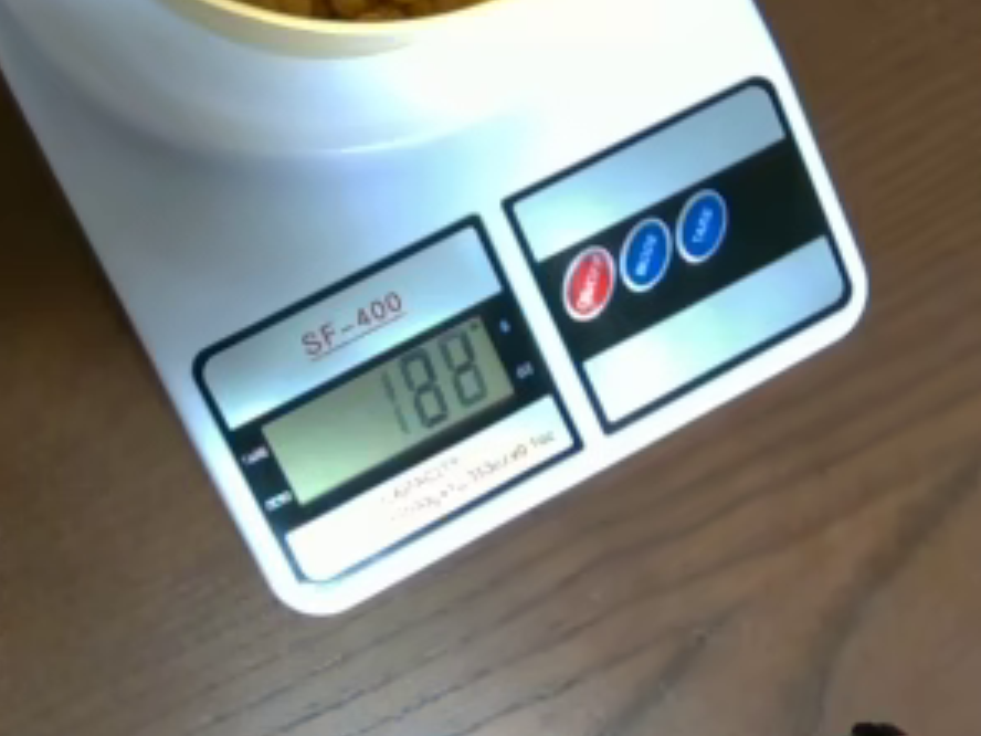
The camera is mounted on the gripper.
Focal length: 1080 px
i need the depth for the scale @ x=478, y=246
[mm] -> about 226 mm
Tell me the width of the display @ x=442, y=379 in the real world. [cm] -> about 1.9 cm
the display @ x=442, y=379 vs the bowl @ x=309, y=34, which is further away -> the display
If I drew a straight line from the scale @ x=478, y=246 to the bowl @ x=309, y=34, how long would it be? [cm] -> about 7.2 cm
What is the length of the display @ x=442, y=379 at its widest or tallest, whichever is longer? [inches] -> about 2.0 in
